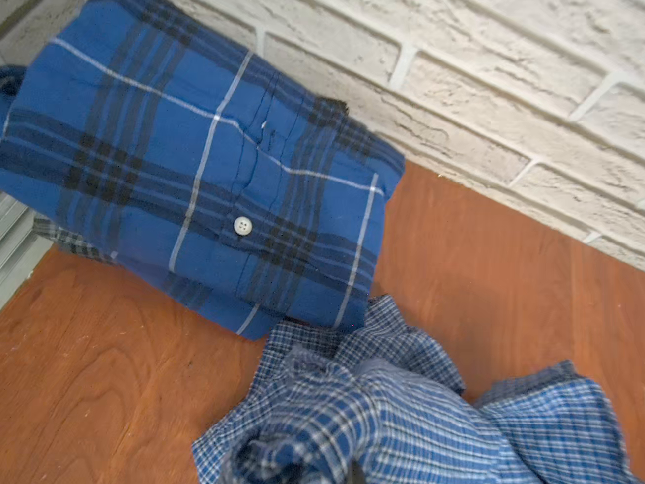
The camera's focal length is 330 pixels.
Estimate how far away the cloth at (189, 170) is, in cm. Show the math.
Physical size ≈ 17.6 cm
Edges: (130, 269), (258, 57)
Apparent size = √((258 - 130)² + (269 - 57)²) = 248 px
Depth = focal length × physical size / apparent size = 330 × 17.6 / 248 = 23.4 cm
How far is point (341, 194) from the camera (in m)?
0.25
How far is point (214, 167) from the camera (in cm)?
22.7
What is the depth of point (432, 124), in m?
0.38
